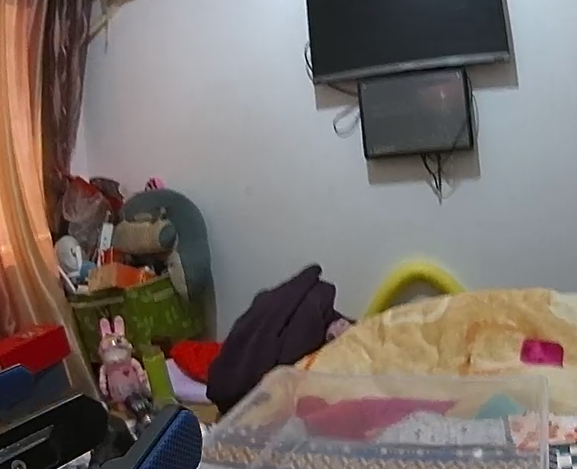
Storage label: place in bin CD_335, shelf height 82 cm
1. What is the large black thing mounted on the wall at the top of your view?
It is a flat-screen television.
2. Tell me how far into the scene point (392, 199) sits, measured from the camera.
Roughly 1.70 meters
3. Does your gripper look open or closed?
It looks open
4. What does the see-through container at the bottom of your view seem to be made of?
Clear plastic
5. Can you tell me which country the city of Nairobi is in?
Nairobi is in Kenya.
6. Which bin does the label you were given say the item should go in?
CD_335
